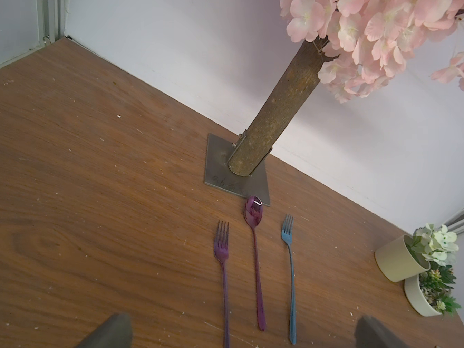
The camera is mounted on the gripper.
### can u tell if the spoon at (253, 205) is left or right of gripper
In the photo, the spoon at (253, 205) is found to the right of the gripper.

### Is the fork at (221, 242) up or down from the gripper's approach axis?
In the gripper's frame, the vertical direction toward the fork at (221, 242) is down.

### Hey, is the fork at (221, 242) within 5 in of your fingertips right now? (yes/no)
no

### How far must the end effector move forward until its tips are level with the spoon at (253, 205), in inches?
The axial distance from the jaws to the spoon at (253, 205) is 12.8 in.

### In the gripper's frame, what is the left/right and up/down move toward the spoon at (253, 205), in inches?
To line the gripper up with the spoon at (253, 205) in its own frame, it should move 0.9 in to the right and 5.7 in down.

